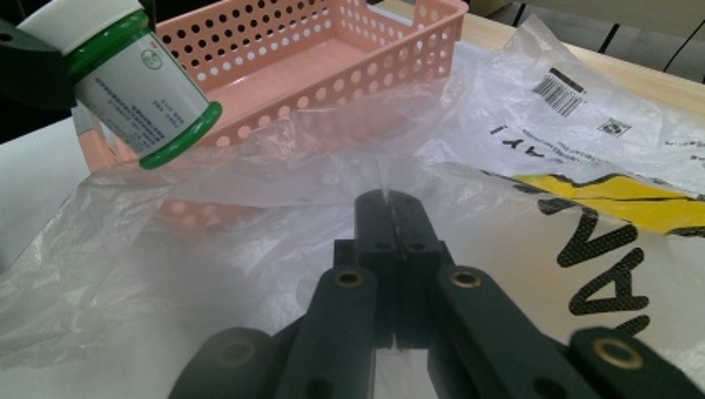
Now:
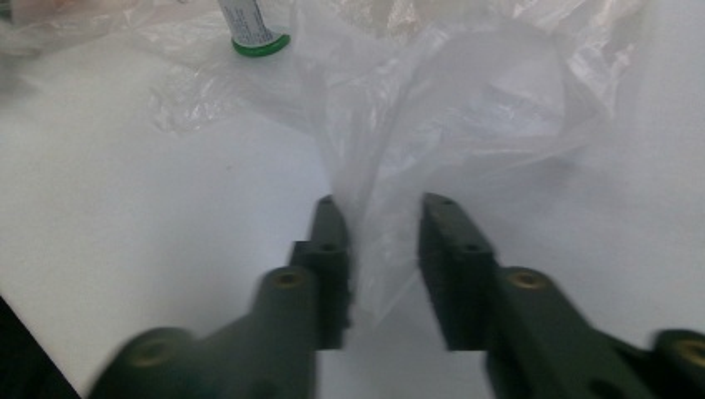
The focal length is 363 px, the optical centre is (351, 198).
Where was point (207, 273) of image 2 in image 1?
out of view
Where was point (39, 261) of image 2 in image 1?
out of view
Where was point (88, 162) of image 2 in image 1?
out of view
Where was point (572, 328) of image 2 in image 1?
on the gripper
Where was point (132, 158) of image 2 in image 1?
out of view
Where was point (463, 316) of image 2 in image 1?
on the gripper
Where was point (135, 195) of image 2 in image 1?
out of view
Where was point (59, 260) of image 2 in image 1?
out of view
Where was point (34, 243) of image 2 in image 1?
out of view
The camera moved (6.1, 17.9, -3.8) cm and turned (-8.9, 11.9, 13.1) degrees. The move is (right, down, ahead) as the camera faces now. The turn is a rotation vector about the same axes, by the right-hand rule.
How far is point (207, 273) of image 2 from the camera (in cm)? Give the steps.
Same point in image 1: out of view, so can't triangulate
Estimated depth ≈ 15.2 cm
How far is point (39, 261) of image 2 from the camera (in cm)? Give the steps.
Same point in image 1: out of view, so can't triangulate
Estimated depth ≈ 16.6 cm
